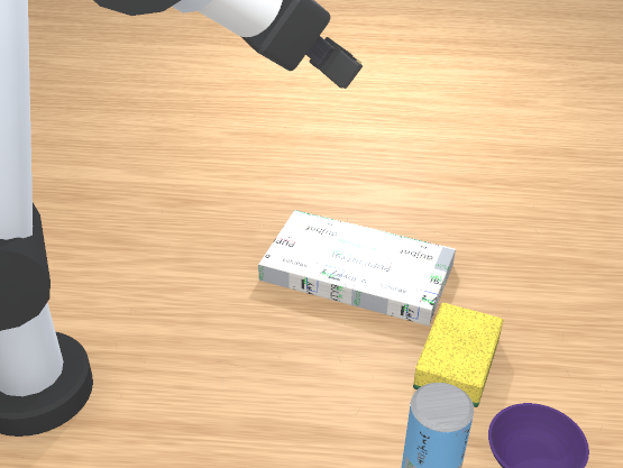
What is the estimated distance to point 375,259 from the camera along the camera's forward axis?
39.23 inches

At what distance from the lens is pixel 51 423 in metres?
0.81

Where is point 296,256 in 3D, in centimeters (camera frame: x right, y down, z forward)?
(-1.8, 2.7, 99.9)

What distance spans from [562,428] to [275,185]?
1.736 ft

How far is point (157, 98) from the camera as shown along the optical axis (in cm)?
134.8

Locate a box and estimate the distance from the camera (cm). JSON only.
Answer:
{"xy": [358, 266], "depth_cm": 98.6}

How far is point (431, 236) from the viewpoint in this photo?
1077mm

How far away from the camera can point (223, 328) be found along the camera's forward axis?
939mm

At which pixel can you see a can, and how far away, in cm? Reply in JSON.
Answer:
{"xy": [434, 448], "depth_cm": 68.3}

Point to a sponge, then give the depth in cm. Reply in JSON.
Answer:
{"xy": [459, 350], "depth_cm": 87.0}

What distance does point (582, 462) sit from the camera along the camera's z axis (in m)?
0.77

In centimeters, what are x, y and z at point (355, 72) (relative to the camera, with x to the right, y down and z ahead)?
(3.5, -12.9, 66.8)

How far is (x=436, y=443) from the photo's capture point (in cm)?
67.9

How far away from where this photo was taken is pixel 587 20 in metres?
1.60
